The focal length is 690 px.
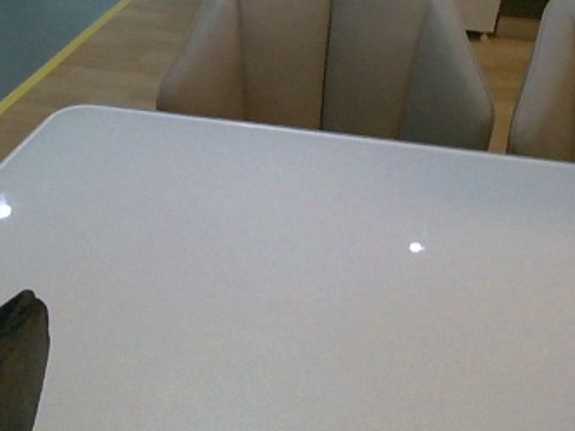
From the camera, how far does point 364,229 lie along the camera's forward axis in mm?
705

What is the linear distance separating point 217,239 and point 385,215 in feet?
0.596

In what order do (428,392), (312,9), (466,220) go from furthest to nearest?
1. (312,9)
2. (466,220)
3. (428,392)

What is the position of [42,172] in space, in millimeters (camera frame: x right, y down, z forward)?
(-272, -48, 757)

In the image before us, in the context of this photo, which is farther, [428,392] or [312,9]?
[312,9]

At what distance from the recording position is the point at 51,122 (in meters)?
0.863

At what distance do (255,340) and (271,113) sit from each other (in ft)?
1.508

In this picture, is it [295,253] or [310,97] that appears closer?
[295,253]

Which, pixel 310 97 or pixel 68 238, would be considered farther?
pixel 310 97

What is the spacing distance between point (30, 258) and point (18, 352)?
0.581 meters

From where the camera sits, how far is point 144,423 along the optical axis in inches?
19.23

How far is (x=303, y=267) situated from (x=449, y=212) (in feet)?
0.642

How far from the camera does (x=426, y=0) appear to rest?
0.887 meters

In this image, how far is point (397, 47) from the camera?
2.980ft

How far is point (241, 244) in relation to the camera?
2.195 feet

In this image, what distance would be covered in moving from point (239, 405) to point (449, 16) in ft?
1.960

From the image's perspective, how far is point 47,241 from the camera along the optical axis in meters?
0.655

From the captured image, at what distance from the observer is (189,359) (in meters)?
0.542

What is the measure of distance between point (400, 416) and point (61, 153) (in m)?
0.500

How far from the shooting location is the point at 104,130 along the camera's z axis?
850mm

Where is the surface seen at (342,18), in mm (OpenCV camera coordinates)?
(73, -265, 918)

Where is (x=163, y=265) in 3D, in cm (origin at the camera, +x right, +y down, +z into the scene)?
(-11.4, 4.6, 63.7)

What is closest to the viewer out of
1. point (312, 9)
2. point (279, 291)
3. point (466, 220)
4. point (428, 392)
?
point (428, 392)
